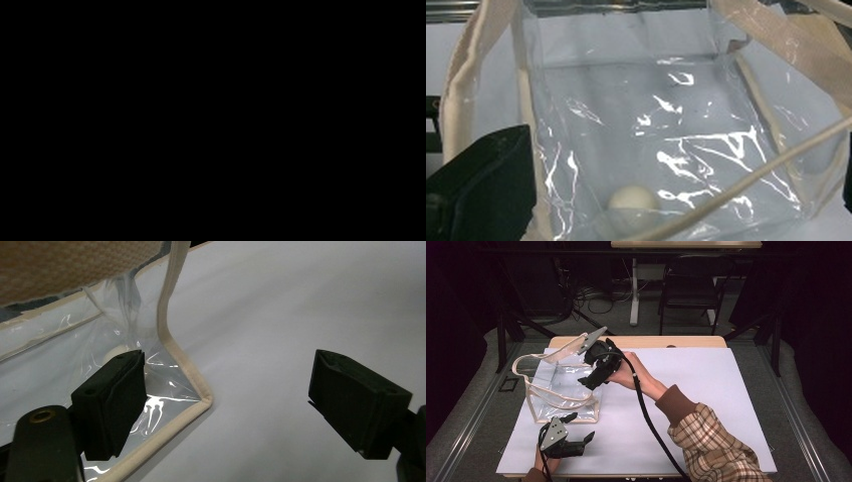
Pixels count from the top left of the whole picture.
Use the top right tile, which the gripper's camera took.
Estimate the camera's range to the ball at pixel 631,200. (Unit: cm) About 29.1 cm.
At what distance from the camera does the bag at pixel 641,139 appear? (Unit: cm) About 34.9 cm.
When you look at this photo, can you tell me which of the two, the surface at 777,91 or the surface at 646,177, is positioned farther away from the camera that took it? The surface at 777,91.
